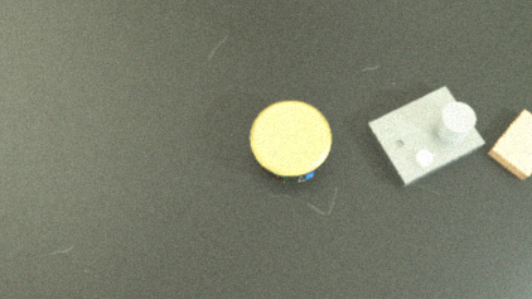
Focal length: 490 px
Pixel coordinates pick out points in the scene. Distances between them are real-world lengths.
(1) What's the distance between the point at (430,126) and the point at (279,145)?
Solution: 16.9 cm
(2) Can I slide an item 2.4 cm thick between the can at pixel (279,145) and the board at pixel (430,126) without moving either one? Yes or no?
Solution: yes
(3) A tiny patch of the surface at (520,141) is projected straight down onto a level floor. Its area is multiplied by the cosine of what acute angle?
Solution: 0°
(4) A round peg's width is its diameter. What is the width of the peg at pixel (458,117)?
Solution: 3.5 cm
